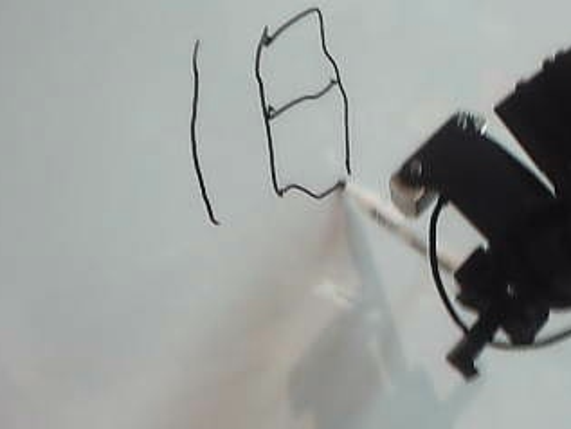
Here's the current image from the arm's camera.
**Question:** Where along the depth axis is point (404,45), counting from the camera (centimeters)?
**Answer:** 58.4 cm

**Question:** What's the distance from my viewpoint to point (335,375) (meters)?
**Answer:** 0.594 m

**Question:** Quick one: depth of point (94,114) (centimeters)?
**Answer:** 51.3 cm

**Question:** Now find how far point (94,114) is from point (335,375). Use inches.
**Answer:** 9.8 in

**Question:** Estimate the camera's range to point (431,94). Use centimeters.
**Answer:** 59.7 cm

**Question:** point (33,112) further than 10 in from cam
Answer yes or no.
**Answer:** yes

